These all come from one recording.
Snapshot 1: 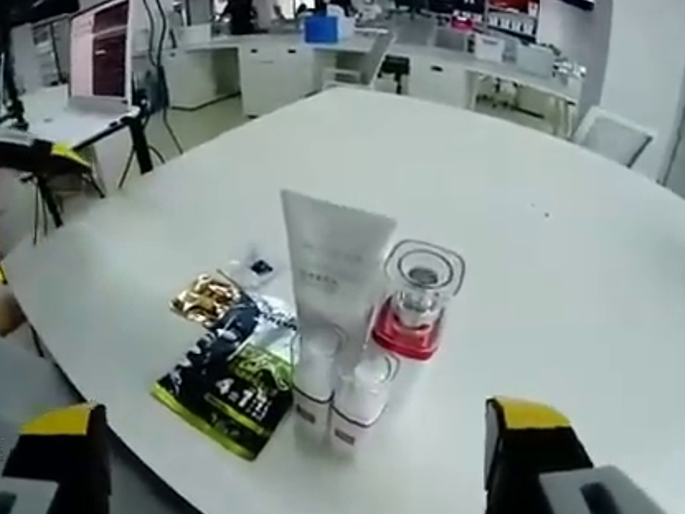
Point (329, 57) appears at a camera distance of 99.6 inches.
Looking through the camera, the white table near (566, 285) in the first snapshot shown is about 15.6 inches away.
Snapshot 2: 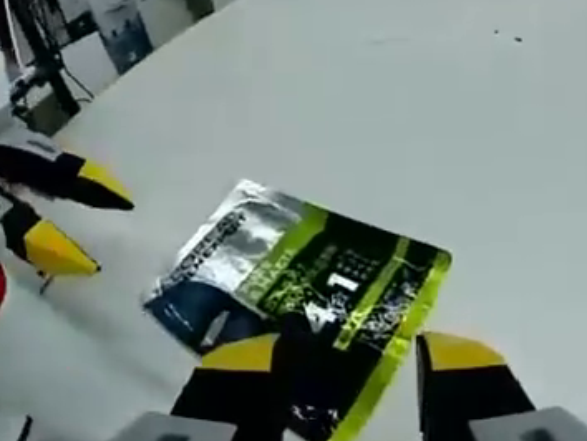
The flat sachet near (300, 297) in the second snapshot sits 7.1 inches from the camera.
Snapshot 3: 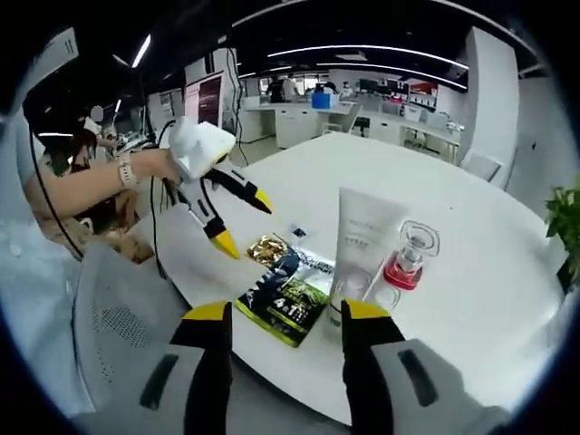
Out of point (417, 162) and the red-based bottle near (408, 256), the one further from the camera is point (417, 162).
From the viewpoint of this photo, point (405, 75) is 126.9 inches away.
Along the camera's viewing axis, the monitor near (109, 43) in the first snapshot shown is 18.1 inches out.
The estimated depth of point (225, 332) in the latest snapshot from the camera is 3.0 inches.
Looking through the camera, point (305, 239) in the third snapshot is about 14.6 inches away.
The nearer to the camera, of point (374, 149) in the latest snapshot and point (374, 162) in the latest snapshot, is point (374, 162) in the latest snapshot.
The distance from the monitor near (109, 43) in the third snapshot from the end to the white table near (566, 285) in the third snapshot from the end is 33.8 inches.
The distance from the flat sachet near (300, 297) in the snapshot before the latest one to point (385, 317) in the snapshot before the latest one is 1.8 inches.
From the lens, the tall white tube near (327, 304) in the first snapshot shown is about 7.6 inches away.
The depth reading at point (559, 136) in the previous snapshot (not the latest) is 7.5 inches.
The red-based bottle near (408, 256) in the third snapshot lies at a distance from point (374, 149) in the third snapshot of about 32.9 inches.
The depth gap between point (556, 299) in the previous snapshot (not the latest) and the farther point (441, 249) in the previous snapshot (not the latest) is 1.6 inches.
